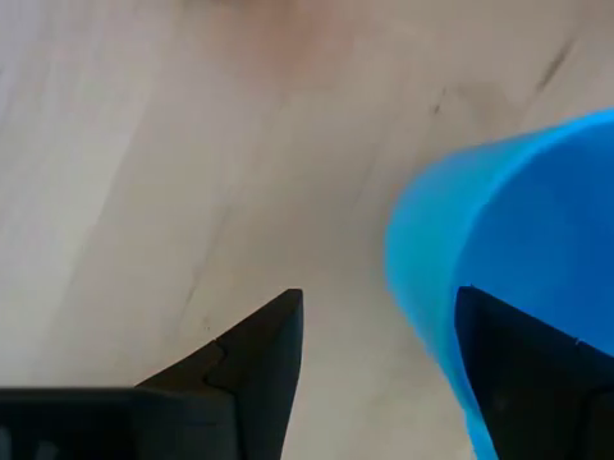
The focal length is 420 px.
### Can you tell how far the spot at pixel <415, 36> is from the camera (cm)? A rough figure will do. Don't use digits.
seventeen centimetres

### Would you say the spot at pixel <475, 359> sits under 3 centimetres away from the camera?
no

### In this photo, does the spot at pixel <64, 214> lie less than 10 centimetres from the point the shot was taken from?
no

